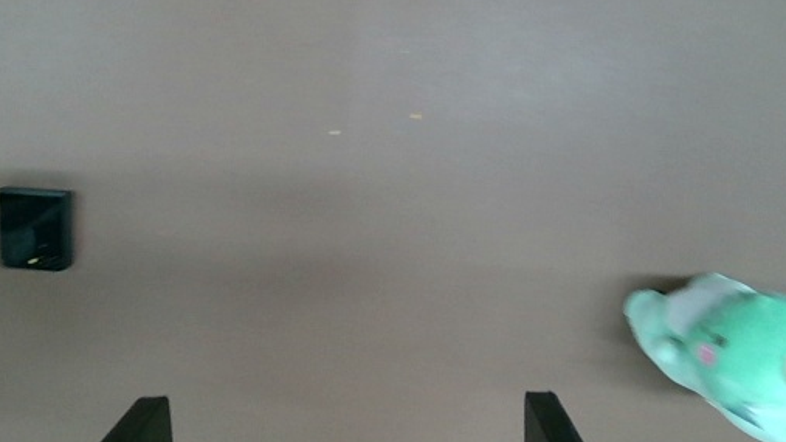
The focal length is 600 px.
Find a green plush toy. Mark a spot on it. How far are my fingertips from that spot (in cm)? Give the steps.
Where the fingertips would meet: pixel (348, 405), depth ≈ 16.4 cm
Green plush toy: pixel (758, 354), depth ≈ 42.6 cm
Forward = object depth − fingertip depth = 42.6 − 16.4 = 26.2 cm
Right of the fingertips ≈ 27.7 cm
Down from the fingertips ≈ 6.0 cm
Distance = √(forward² + right² + down²) = √(26.2² + 27.7² + 6.0²) = 38.6 cm
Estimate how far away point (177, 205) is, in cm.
61.1
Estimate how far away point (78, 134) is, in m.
0.607
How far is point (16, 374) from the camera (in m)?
0.644
